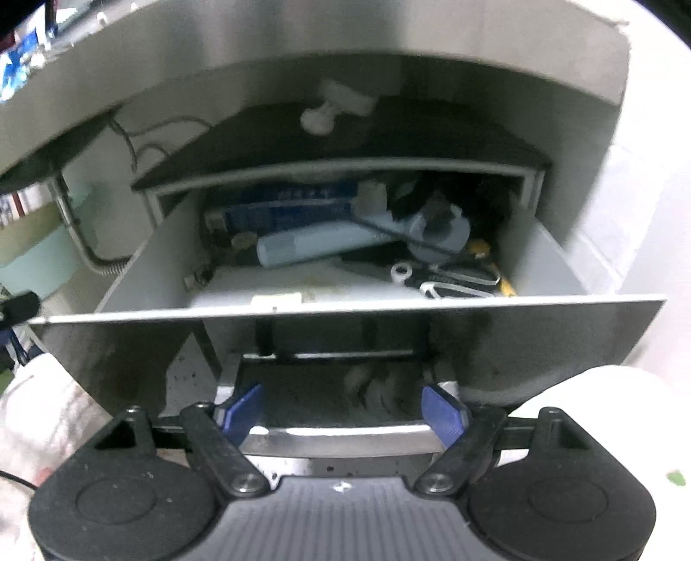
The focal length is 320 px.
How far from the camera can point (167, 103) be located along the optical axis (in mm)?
453

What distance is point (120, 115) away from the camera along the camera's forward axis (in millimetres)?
445

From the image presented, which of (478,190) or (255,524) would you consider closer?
(255,524)

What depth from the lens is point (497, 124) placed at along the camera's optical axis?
368 millimetres

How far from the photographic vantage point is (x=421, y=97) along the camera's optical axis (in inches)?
18.72

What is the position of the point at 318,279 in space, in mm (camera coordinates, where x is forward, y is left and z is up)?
(362, 29, 40)

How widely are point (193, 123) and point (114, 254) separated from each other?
430mm

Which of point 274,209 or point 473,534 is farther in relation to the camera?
point 274,209

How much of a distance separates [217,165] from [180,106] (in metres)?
0.373

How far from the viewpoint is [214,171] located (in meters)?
0.267

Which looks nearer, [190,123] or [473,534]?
[473,534]

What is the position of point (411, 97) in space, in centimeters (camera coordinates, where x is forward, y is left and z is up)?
(47.7, -12.2, 39.4)

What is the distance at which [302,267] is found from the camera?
37.6 centimetres

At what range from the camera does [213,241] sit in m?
0.395

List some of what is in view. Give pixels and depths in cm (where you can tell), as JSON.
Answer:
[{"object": "white drawer", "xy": [130, 345]}, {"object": "silver handle", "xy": [341, 432]}, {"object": "pale blue tube", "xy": [311, 250], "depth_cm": 36.2}, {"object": "dark blue box", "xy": [294, 212], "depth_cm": 36.3}]

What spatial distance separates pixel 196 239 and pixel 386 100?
387 millimetres

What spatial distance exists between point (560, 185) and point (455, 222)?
0.436ft

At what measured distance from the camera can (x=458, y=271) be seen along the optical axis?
34.1cm
